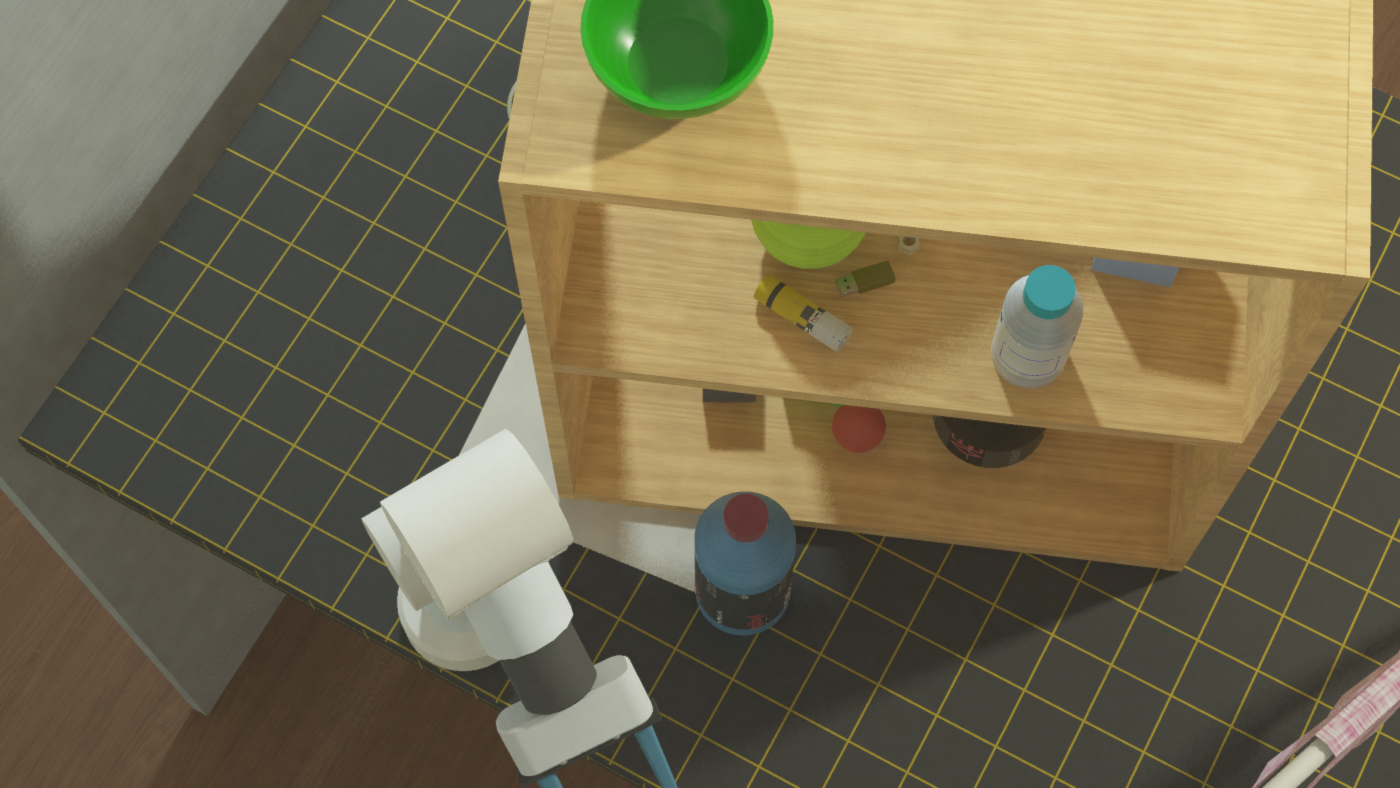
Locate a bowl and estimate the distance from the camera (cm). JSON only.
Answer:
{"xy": [677, 51], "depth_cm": 120.1}

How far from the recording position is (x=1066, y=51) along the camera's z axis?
120.5cm

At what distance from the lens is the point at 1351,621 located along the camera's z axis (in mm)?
1600

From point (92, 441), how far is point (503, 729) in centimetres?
55.4

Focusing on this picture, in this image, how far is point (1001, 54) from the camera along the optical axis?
1.20 metres

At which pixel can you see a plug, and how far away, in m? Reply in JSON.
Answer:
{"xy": [866, 279], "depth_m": 1.413}

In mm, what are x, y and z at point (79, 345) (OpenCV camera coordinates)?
(-511, -40, 1807)

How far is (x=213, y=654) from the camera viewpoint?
96.17 inches

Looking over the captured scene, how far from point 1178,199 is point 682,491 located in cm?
55.8

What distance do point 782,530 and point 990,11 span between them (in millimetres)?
424

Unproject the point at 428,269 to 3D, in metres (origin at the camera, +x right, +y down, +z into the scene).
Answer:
(-0.212, -0.097, 1.713)

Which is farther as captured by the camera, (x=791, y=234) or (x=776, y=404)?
(x=776, y=404)

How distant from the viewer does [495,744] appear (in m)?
2.50

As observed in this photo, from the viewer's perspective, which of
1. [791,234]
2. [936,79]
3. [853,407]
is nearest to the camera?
[936,79]

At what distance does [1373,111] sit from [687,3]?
0.78 metres

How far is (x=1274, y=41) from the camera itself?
47.49 inches

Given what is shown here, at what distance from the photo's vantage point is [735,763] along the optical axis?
5.126 feet

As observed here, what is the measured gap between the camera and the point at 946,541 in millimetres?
1620

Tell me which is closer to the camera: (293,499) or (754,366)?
(754,366)
